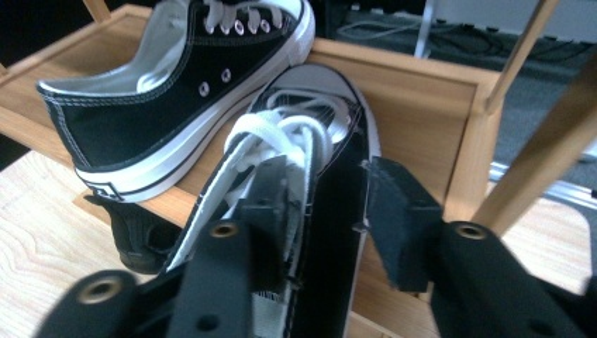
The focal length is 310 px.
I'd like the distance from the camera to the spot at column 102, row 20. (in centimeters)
38.9cm
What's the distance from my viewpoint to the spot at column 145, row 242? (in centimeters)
31.8cm
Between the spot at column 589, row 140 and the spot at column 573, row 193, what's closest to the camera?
The spot at column 589, row 140
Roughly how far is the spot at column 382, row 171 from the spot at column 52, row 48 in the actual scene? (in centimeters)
43.0cm
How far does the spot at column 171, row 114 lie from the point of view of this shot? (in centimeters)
18.9cm
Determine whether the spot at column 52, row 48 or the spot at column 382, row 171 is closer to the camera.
The spot at column 382, row 171
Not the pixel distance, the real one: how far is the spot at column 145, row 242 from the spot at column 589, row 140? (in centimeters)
34.5cm
